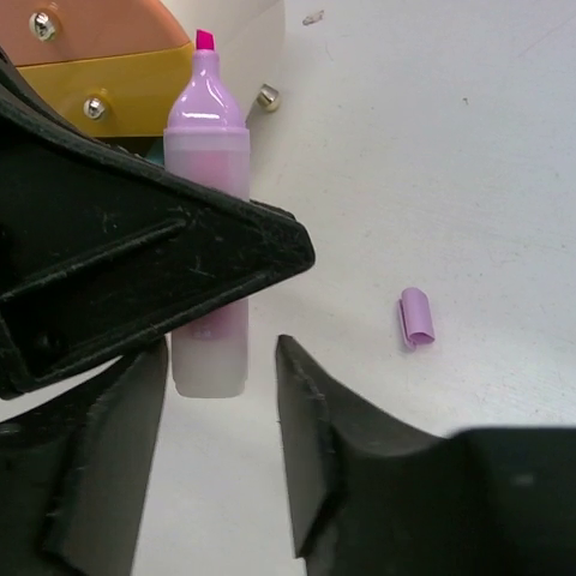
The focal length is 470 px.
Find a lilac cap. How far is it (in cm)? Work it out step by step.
Position in the image: (417, 317)
Endpoints: (411, 287), (420, 345)
Apparent size = sqrt((420 - 411)**2 + (345 - 287)**2) = 59 px
Actual size ~ 4.3 cm
Distance = focal length * actual size / apparent size = 470 * 4.3 / 59 = 34.3 cm
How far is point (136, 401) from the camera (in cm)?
10.5
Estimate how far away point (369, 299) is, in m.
0.38
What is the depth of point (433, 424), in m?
0.32
